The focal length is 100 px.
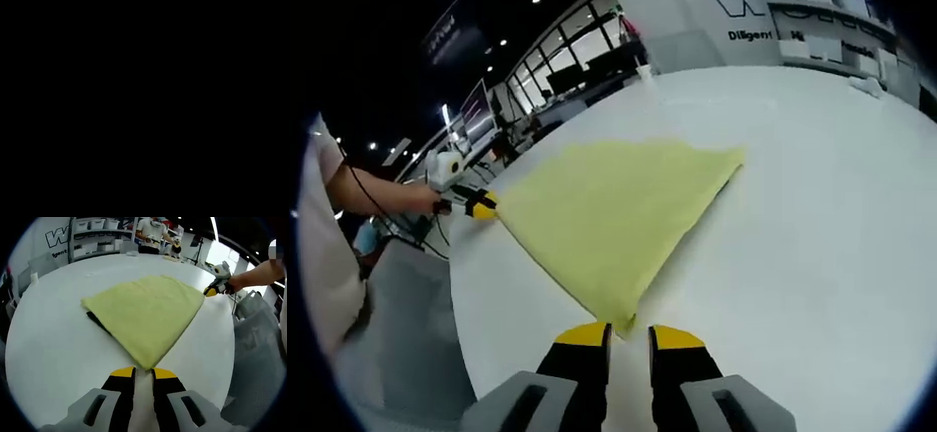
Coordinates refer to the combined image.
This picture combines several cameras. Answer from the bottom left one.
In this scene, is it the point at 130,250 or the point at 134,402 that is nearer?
the point at 134,402

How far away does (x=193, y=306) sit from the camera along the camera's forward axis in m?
0.261

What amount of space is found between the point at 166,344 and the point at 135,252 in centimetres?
103.2

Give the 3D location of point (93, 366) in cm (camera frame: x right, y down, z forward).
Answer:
(-7.1, 6.0, 11.6)

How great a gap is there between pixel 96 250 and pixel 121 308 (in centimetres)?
241.2

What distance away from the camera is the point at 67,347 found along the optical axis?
124mm

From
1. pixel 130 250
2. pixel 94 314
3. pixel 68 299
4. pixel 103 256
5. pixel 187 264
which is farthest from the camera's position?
pixel 130 250

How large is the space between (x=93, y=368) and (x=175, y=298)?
261 millimetres

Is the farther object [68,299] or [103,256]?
[103,256]

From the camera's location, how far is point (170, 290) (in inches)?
11.69

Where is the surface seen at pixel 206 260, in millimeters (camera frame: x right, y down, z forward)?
(3475, -3607, 3679)

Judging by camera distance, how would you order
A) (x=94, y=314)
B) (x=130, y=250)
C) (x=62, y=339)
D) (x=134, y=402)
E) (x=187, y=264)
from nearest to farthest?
(x=134, y=402)
(x=62, y=339)
(x=94, y=314)
(x=187, y=264)
(x=130, y=250)

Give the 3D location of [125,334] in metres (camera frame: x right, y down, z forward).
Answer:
(-0.029, 0.015, 0.153)

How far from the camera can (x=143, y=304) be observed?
21.6 centimetres

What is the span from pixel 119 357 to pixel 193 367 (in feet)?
0.393

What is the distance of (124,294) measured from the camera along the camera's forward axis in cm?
23.3

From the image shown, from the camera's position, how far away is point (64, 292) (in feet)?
0.755

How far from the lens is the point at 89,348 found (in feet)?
0.439

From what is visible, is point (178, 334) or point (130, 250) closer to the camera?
point (178, 334)

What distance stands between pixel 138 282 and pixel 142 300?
0.117m

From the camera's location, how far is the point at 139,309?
0.201 meters

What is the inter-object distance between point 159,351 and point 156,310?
0.315 feet

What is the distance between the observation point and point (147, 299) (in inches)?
9.16
